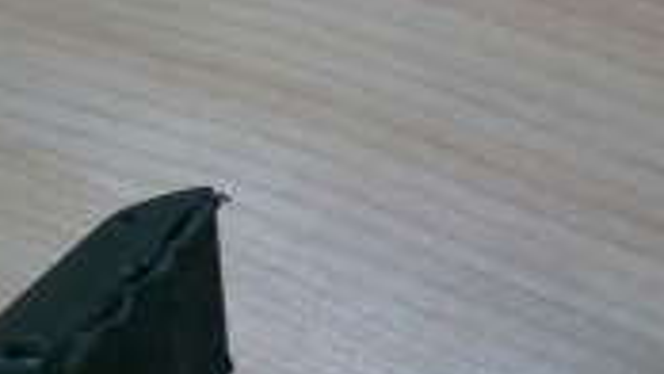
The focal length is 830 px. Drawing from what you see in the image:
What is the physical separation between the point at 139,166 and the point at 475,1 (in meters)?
0.07

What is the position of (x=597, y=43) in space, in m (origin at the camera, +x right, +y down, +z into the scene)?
(0.052, -0.028, 0.157)

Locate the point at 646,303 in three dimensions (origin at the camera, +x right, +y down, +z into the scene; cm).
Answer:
(5.2, 1.9, 13.2)

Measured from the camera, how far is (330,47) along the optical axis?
0.543 ft

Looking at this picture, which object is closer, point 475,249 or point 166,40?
point 475,249

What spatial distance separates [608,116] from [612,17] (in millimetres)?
24

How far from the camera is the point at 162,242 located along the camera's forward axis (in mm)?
86

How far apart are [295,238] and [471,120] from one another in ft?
0.13

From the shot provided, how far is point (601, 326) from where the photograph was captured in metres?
0.13

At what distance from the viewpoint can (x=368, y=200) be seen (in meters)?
0.15

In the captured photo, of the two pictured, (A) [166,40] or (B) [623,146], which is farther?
(A) [166,40]

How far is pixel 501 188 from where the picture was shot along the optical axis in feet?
0.48

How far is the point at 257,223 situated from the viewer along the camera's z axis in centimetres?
15.0

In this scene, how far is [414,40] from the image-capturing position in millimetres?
163

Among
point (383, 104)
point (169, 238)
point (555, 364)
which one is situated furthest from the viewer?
point (383, 104)

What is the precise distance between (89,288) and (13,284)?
8.1 cm

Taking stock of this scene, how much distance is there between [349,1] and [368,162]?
0.04 metres

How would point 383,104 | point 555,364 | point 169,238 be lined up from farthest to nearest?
1. point 383,104
2. point 555,364
3. point 169,238

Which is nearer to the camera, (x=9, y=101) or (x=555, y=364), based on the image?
(x=555, y=364)

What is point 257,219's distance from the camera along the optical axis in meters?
0.15

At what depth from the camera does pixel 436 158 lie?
0.15 m

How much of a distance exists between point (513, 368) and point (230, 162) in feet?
0.21

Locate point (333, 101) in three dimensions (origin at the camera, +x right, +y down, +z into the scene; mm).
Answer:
(1, -16, 159)
